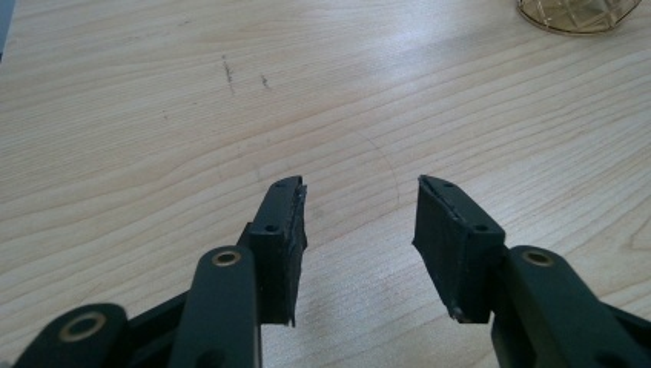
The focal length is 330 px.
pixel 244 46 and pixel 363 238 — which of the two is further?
pixel 244 46

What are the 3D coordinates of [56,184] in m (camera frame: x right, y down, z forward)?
(-0.146, 0.000, 0.179)

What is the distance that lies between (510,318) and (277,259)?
0.050m

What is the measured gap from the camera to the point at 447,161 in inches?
6.72

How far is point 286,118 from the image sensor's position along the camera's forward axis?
19.4 centimetres

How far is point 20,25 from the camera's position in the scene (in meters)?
0.269

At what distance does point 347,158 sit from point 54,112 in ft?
0.623

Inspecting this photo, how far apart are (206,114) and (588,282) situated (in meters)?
0.208

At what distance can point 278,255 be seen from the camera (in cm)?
7.5

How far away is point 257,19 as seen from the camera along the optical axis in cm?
25.3

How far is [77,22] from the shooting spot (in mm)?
267

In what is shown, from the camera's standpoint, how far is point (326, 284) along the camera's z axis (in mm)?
140

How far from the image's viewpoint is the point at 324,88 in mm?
206

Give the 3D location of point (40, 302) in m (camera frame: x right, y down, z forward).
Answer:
(-0.124, 0.052, 0.144)

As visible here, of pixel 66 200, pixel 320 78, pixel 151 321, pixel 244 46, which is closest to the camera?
pixel 151 321

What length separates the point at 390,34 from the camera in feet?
0.760

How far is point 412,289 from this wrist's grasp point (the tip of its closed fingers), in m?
0.050

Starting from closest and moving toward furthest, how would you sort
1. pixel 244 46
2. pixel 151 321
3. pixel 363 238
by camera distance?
pixel 151 321 → pixel 363 238 → pixel 244 46

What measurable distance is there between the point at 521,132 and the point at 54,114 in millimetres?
279

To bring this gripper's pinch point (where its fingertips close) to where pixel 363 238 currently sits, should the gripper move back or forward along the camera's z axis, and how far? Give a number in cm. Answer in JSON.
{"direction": "forward", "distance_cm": 3.7}

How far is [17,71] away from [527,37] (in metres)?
0.356

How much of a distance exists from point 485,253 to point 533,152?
12.5 cm

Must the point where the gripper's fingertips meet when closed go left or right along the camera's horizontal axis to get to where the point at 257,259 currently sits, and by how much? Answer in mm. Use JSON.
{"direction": "left", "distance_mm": 25}

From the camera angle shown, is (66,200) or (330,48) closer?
(66,200)

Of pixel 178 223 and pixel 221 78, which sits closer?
pixel 178 223

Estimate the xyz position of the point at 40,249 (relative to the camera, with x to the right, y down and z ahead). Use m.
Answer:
(-0.137, 0.031, 0.158)

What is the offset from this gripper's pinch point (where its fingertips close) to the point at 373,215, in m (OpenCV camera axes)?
(0.013, 0.007, 0.043)
